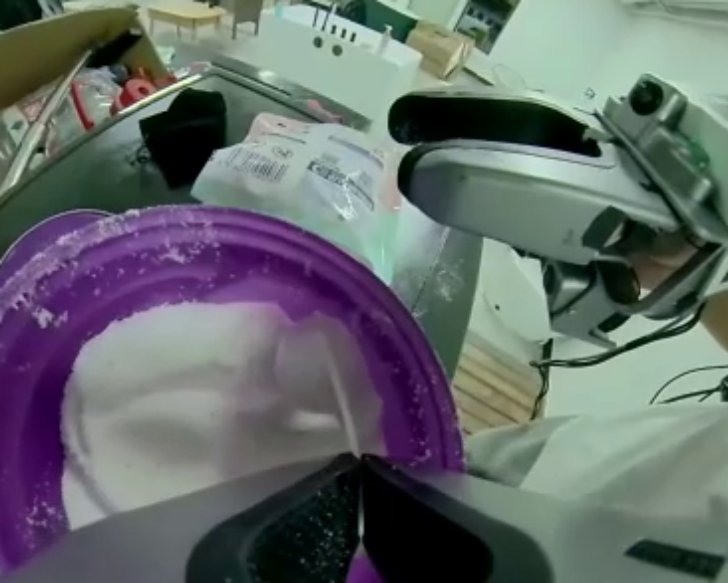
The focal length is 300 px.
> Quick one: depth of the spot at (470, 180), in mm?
Looks like 88 millimeters.
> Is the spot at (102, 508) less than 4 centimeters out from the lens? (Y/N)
N
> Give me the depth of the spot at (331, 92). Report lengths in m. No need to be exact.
That's 2.50 meters.
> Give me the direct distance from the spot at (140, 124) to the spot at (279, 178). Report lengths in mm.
It's about 271 millimeters.
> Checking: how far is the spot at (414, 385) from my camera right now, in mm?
109 millimeters from the camera.
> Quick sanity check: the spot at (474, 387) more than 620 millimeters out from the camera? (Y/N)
Y
